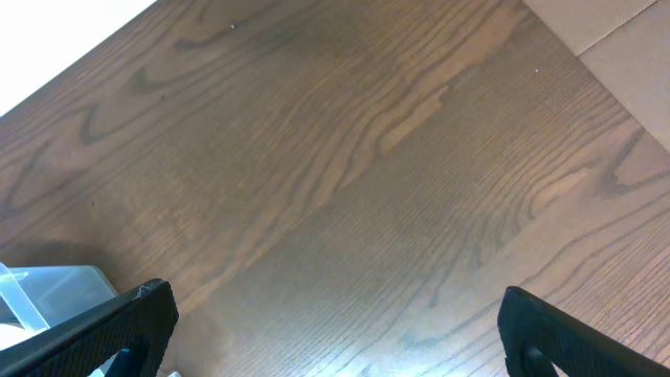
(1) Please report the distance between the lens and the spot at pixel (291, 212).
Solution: 0.417 m.
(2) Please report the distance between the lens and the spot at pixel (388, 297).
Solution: 0.404 m.
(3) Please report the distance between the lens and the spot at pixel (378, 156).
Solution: 0.422 m.
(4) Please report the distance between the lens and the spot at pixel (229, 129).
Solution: 0.429 m.
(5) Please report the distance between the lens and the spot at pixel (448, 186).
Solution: 0.416 m.
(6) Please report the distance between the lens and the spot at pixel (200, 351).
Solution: 0.401 m.
